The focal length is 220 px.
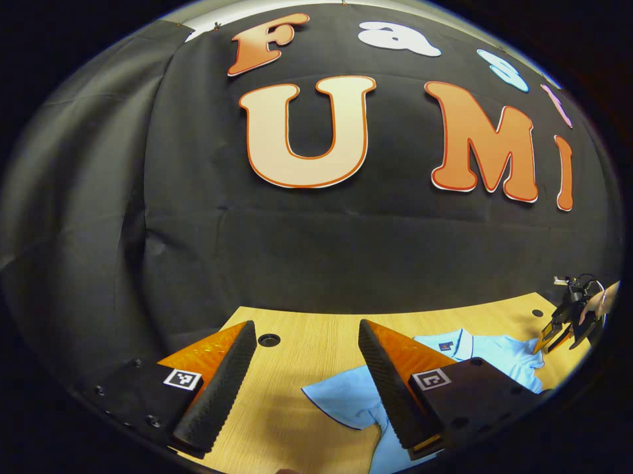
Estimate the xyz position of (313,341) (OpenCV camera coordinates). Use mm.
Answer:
(-5, 265, 418)

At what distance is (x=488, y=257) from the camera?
0.42m

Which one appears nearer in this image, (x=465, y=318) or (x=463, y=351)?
(x=463, y=351)

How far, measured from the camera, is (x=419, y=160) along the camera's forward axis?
399mm

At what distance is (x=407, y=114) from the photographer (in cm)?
37.0

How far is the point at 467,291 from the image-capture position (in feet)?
1.50

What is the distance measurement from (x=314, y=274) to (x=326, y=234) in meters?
0.12

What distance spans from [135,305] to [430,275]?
75.4 centimetres

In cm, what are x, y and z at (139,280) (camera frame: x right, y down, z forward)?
(-45.8, 12.6, 39.3)

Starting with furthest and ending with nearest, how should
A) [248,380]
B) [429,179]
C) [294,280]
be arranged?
[294,280], [429,179], [248,380]

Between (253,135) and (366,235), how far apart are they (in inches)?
15.14

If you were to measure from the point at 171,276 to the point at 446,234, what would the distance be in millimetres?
717

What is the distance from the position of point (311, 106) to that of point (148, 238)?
0.56m

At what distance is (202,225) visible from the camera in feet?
1.61

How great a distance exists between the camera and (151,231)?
17.10 inches

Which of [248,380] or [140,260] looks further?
[140,260]

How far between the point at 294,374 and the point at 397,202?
0.45 m

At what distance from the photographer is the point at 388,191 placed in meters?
0.43

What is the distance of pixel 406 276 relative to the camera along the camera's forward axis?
18.54 inches

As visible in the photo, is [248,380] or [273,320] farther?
[273,320]

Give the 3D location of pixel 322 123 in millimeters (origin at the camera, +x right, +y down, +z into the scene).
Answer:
(17, -295, 418)

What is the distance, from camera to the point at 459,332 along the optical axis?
0.37 meters

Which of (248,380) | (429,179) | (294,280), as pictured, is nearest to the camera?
(248,380)
